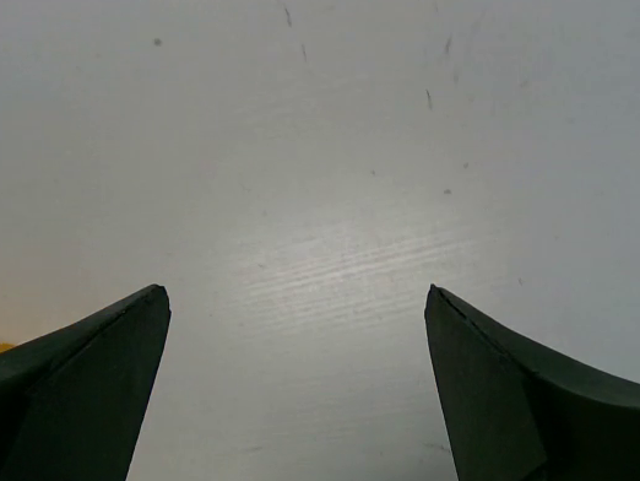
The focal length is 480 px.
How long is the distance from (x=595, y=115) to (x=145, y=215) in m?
0.324

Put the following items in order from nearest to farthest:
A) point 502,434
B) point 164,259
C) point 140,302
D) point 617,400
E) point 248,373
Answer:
point 617,400 → point 502,434 → point 140,302 → point 248,373 → point 164,259

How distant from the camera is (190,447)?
319 mm

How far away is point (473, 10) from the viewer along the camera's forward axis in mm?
348

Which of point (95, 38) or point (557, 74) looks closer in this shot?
point (557, 74)

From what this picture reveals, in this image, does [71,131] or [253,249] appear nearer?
[253,249]

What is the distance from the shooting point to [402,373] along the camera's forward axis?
303 millimetres

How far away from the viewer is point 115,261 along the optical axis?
1.184 feet

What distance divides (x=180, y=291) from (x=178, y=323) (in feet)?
0.075

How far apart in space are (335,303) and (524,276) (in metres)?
0.121

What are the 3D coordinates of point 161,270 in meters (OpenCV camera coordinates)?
(-0.117, 0.022, 0.352)

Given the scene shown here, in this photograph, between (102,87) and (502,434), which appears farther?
(102,87)

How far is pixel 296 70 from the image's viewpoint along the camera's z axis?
36.6 centimetres

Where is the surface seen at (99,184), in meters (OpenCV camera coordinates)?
(-0.174, -0.044, 0.378)

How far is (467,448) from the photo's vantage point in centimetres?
10.8

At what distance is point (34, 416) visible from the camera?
7.9cm

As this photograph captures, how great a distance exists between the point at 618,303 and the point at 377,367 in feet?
0.494

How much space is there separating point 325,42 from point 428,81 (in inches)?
3.36

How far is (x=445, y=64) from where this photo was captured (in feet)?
1.125

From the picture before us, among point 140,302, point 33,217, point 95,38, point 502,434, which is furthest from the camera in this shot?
point 95,38

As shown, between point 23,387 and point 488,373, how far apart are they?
0.084 metres

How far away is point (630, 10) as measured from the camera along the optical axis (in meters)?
0.324

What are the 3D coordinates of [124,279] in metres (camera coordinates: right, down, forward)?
(-0.146, 0.029, 0.356)
